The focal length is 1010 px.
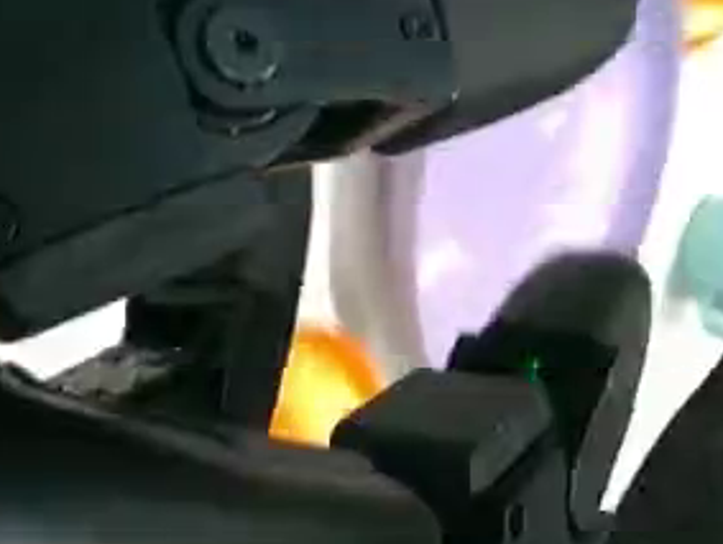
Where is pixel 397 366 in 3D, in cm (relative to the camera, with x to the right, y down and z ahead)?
(1.4, 3.4, 36.3)

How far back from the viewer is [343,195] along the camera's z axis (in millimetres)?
316

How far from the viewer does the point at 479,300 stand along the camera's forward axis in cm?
38.6

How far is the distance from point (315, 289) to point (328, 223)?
0.021 meters

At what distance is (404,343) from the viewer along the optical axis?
0.357 meters

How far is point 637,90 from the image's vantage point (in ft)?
1.403

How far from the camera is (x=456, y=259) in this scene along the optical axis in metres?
0.369

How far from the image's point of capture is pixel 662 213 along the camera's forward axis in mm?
544

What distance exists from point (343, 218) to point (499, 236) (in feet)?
0.305

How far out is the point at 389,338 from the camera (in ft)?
1.165

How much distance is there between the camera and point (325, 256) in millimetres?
317

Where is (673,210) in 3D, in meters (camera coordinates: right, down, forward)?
(0.176, -0.035, 0.552)

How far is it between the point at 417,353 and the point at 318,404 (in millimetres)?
76

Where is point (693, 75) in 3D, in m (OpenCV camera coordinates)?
(0.178, -0.105, 0.525)

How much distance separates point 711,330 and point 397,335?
10.52 inches

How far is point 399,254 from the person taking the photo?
0.318 metres
